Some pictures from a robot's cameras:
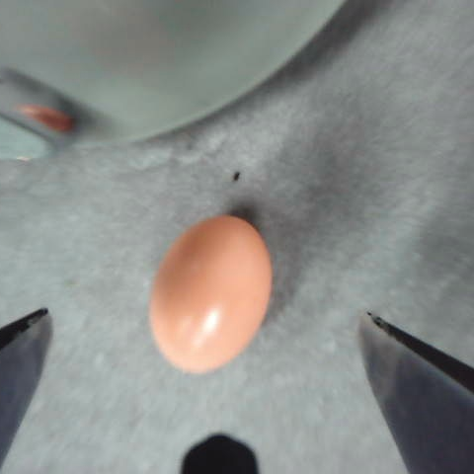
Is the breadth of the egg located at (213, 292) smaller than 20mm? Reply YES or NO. NO
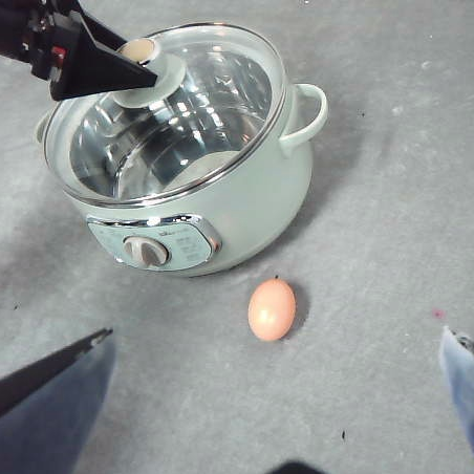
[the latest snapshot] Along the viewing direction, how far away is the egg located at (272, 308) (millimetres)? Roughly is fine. 413mm
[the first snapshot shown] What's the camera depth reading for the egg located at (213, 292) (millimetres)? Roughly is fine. 149mm
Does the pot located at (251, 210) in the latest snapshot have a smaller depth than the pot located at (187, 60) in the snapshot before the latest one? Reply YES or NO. NO
